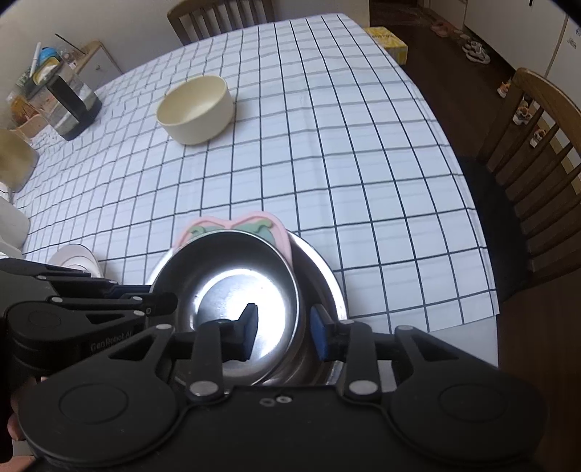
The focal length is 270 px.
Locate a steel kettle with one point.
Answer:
[71, 101]

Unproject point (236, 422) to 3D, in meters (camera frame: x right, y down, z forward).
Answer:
(-0.010, 0.035, 0.046)

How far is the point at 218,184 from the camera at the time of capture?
319 millimetres

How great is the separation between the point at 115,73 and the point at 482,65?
244.1cm

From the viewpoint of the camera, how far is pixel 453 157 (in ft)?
0.905

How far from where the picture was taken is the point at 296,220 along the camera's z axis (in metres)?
0.283

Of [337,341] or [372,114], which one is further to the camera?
[372,114]

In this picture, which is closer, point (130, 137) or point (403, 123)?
point (403, 123)

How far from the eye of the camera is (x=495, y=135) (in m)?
0.510

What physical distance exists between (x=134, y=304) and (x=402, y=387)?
15.5 cm

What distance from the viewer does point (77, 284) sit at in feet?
0.483

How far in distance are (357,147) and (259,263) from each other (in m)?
0.202

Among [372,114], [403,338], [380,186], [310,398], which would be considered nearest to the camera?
[310,398]

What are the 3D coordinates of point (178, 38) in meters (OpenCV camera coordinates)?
(-0.502, -0.975, 0.907)

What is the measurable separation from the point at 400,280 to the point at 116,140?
51.6 centimetres

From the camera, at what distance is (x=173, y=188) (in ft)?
1.087

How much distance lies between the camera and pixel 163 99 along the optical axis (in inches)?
13.00

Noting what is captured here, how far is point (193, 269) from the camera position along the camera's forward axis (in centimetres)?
19.9

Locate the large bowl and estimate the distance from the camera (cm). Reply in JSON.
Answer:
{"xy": [326, 287], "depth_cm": 18.6}
